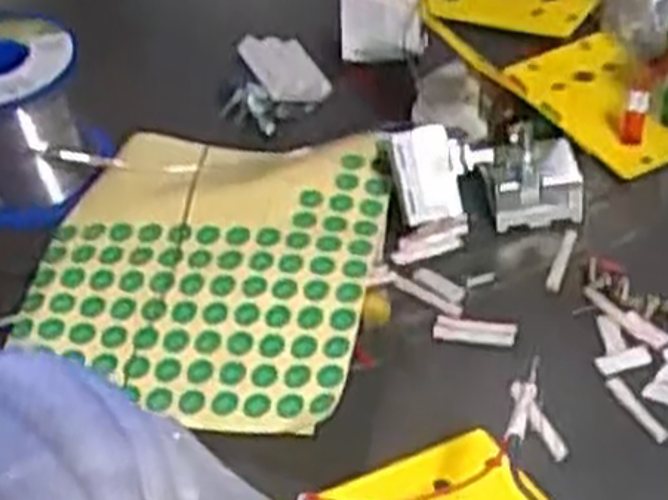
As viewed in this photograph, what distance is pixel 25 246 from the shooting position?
1.621 feet

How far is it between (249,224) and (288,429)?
99 mm

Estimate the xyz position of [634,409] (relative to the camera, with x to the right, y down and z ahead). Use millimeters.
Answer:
(105, 56, 394)

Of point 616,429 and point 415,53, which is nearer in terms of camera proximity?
point 616,429

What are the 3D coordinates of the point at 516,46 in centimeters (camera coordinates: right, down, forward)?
(8.7, -9.7, 54.1)

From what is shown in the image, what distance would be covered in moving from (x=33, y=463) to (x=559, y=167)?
0.925 ft

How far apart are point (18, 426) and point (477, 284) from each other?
239 millimetres

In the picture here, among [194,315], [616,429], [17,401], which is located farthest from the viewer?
[194,315]

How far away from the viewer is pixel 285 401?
39.9cm

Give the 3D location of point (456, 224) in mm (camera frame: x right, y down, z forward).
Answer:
(49, -10, 457)

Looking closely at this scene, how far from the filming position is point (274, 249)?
1.459 feet

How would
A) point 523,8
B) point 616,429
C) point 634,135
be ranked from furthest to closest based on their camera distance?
point 523,8, point 634,135, point 616,429

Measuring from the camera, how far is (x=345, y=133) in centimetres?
50.6

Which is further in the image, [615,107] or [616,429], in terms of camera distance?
[615,107]

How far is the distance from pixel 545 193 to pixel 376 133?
0.078m

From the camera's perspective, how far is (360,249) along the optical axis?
1.460 feet

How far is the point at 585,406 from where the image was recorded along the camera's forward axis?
0.397 m

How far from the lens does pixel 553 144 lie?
467 mm

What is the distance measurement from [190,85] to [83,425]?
1.521 ft

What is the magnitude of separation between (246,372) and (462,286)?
0.092 m

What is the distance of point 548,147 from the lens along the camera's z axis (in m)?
0.465

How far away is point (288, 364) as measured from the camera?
16.17 inches

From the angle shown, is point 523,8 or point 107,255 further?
point 523,8
